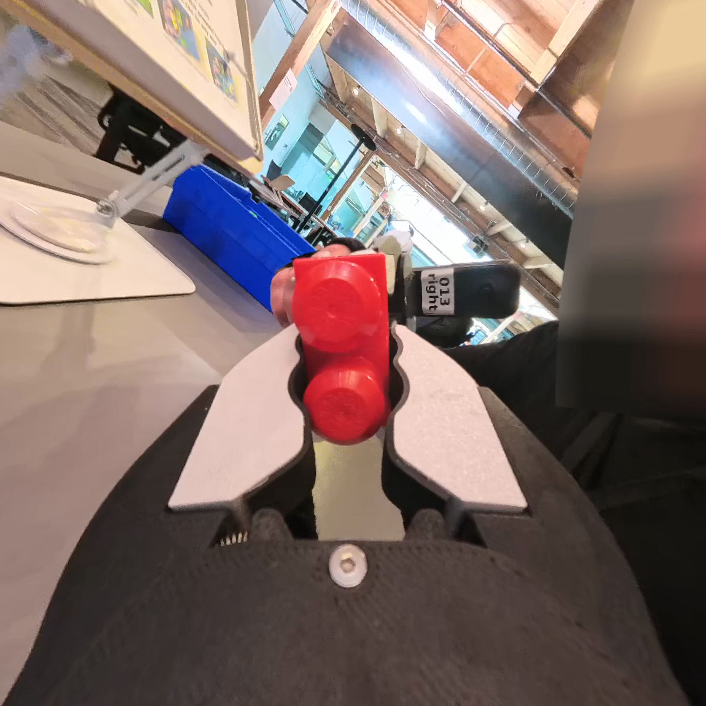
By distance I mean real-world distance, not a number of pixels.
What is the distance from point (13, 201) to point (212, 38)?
0.232m

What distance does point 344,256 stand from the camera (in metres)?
0.095

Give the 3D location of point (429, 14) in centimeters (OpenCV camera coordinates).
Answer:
(74.9, -335.5, 302.7)

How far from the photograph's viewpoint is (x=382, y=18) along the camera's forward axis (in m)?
3.108

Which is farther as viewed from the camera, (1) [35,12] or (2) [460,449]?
(1) [35,12]

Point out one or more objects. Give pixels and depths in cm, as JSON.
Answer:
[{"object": "blue bin", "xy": [230, 224], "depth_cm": 46.5}, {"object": "red two-stud mega block", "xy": [337, 303], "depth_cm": 8.6}, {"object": "white mat", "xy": [64, 272], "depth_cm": 24.8}, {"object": "grey table", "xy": [84, 382], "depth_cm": 19.3}]

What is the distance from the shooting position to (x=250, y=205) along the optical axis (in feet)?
2.125

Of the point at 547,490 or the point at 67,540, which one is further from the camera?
the point at 67,540

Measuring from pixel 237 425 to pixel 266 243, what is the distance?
1.432ft

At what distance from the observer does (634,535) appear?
23.2 centimetres

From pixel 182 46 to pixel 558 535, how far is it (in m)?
0.380

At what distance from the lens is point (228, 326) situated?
0.370 meters

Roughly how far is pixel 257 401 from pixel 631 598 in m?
0.084

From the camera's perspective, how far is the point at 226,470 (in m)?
0.067

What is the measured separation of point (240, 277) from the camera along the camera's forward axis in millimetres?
490

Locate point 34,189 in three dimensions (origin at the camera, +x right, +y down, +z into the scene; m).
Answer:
(-0.322, -0.165, 0.305)

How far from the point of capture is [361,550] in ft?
0.167

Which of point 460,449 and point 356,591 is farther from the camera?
point 460,449
